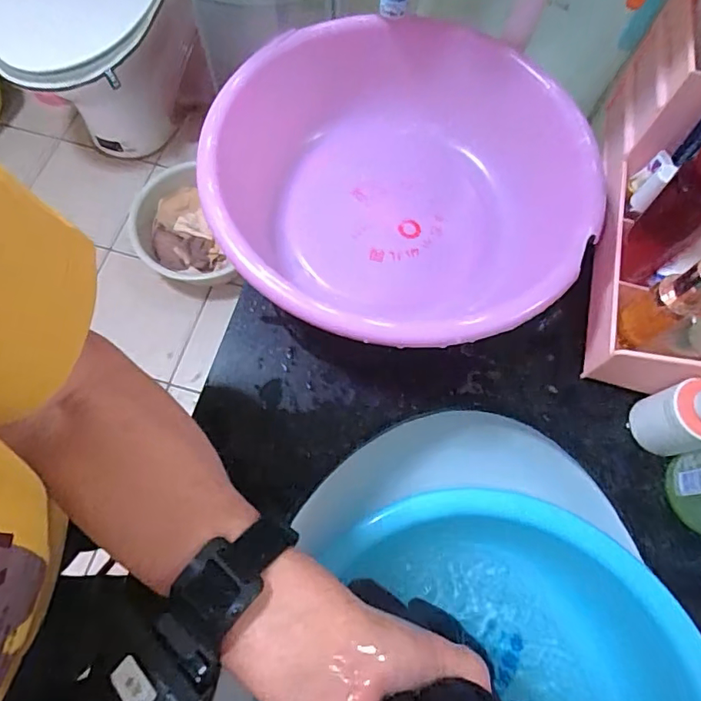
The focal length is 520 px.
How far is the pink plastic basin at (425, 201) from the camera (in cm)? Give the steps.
Edges: (196, 180), (604, 180)
Physical size ≈ 37.4 cm
Size in the image = 604 - 196 = 408 px
Distance = focal length * physical size / size in the image = 520 * 37.4 / 408 = 47.7 cm
